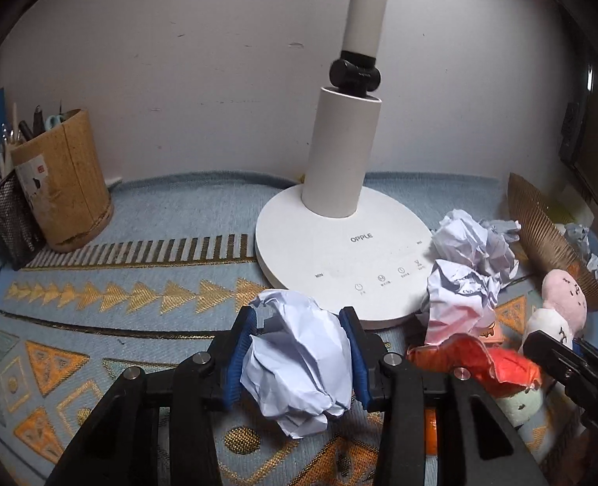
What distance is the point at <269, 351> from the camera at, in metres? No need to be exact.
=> about 0.09 metres
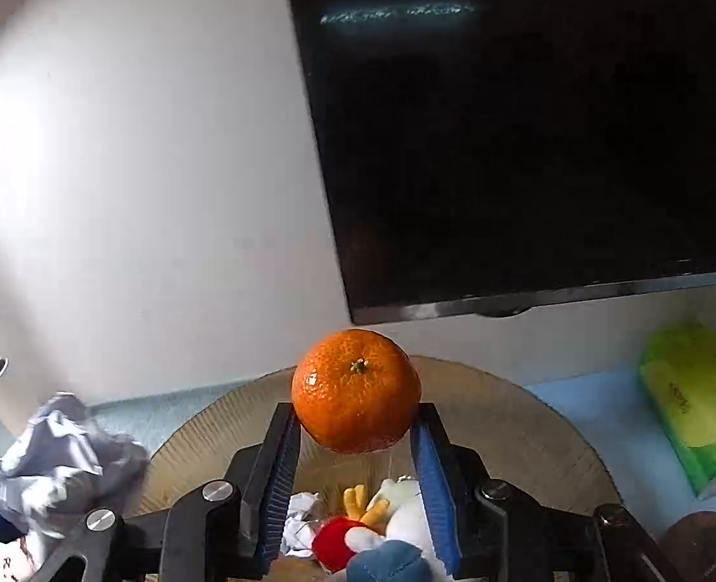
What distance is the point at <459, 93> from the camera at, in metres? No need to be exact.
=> about 0.12 metres
